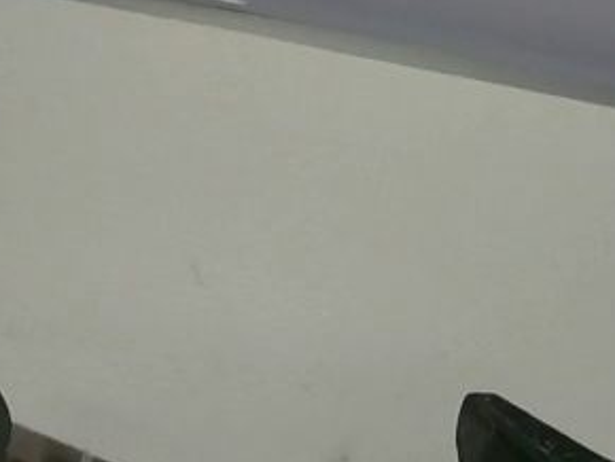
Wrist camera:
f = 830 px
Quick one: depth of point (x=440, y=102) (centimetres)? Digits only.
57.3
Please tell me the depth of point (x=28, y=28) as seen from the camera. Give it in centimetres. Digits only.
55.2
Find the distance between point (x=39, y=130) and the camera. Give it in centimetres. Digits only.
51.0
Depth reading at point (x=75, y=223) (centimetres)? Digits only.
47.8
